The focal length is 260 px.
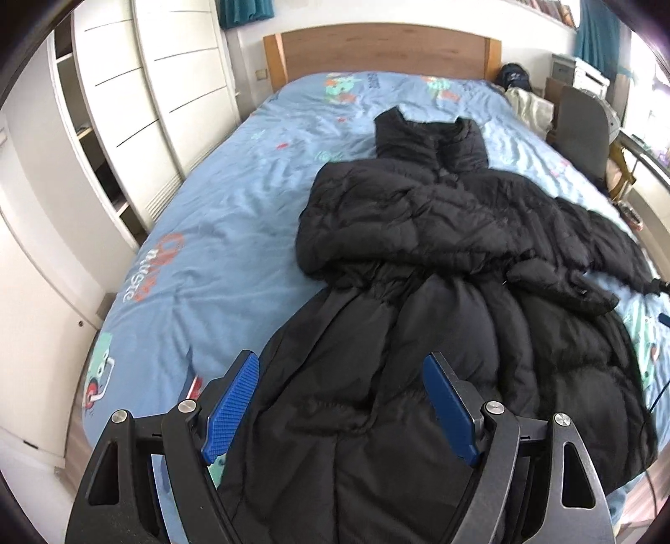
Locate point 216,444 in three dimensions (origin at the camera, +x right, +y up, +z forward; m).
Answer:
(-0.039, -0.049, 0.062)

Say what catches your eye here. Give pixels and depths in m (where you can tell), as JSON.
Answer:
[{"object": "long black puffer coat", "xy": [440, 268], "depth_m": 0.298}, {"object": "wooden headboard", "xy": [381, 55]}, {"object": "grey chair", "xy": [584, 126]}, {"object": "dark bag", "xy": [517, 78]}, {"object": "bed", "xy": [218, 234], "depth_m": 0.473}]

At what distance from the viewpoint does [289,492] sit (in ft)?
0.57

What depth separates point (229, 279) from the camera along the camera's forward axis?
396 mm

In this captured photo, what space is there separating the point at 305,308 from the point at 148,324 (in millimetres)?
314

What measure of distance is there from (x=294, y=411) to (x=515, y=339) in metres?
0.23

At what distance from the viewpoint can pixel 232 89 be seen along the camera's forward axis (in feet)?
4.03

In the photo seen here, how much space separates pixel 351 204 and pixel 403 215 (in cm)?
8.3

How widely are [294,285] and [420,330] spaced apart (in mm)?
197

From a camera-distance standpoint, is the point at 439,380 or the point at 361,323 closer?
the point at 439,380

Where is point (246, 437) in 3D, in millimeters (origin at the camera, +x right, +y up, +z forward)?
(-98, -158, 224)

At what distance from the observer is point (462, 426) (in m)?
0.07

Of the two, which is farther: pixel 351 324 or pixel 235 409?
pixel 351 324

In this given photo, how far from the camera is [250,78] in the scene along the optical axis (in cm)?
133.0

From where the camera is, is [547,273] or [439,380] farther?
[547,273]

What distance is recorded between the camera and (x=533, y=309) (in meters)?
0.24

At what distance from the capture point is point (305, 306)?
0.31m

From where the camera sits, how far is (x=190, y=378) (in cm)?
31.1
